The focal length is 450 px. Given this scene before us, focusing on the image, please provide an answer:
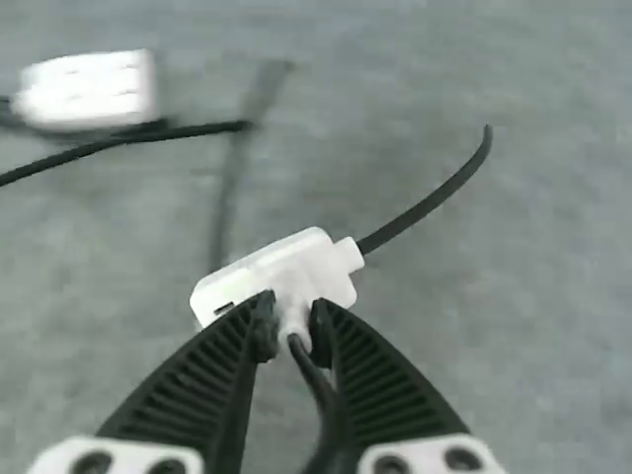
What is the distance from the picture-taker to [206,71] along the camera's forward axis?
0.23 metres

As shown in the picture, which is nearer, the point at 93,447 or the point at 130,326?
the point at 93,447

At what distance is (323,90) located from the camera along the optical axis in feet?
0.80

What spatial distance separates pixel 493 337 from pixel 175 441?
8.37 inches

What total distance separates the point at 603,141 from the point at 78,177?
29.2 cm

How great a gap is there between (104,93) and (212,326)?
0.516 feet

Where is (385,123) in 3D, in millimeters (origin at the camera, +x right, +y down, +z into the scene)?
(41, -60, 247)

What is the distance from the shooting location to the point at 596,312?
26.1 cm

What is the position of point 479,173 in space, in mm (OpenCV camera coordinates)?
(95, -34, 253)

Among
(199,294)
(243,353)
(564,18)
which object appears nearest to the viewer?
(243,353)

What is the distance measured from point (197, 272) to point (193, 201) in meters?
0.04

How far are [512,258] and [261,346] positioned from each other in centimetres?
19.0

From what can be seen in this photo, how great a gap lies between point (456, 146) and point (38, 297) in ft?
0.76

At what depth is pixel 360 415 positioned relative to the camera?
0.09m

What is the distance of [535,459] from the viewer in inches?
9.82

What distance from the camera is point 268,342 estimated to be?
0.11 metres

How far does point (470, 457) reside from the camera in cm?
7.6

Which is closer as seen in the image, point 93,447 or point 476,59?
point 93,447

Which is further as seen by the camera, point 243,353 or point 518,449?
point 518,449

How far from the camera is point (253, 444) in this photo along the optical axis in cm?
23.1

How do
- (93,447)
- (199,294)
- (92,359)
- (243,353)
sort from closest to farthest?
(93,447)
(243,353)
(199,294)
(92,359)

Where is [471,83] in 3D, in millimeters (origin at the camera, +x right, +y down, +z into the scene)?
(91, -85, 255)

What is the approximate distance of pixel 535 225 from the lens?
256 mm
